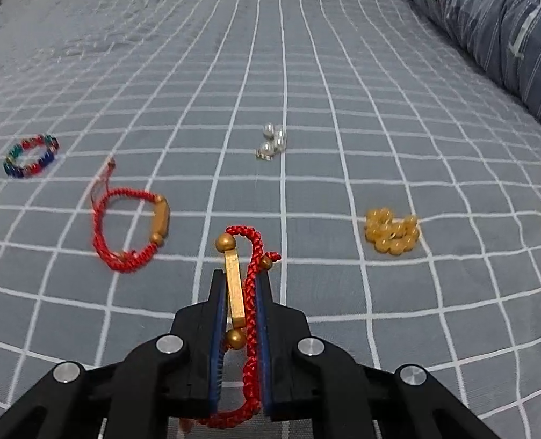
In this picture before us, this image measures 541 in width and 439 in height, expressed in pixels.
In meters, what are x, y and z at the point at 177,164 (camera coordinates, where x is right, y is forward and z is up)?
(-0.074, 0.254, 0.044)

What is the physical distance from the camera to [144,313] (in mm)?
168

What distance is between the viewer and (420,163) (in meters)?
0.268

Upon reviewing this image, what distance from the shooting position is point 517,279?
0.620 feet

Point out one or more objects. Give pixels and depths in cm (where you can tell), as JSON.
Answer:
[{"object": "rolled blue striped duvet", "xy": [531, 28]}, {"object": "gold bar", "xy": [236, 282], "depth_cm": 11.3}, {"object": "yellow bead bracelet", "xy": [392, 231]}]

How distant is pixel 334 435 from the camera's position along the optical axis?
5.0 centimetres

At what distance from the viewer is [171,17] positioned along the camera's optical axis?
581 mm

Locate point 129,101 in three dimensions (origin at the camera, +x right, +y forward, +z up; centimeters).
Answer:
(-15.8, 33.2, 13.3)

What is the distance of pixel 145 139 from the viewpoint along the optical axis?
277 mm

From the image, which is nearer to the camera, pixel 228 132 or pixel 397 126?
pixel 228 132

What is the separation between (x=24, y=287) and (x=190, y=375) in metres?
0.170

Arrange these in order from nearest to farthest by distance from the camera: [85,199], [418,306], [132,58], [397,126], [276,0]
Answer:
1. [418,306]
2. [85,199]
3. [397,126]
4. [132,58]
5. [276,0]

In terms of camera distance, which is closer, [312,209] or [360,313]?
[360,313]

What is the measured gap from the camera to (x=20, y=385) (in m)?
0.126

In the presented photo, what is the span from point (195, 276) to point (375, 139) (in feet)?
0.675

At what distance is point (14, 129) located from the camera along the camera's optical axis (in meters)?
0.292

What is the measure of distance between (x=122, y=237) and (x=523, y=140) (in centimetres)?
43.9

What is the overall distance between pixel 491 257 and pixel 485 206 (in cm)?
5.1
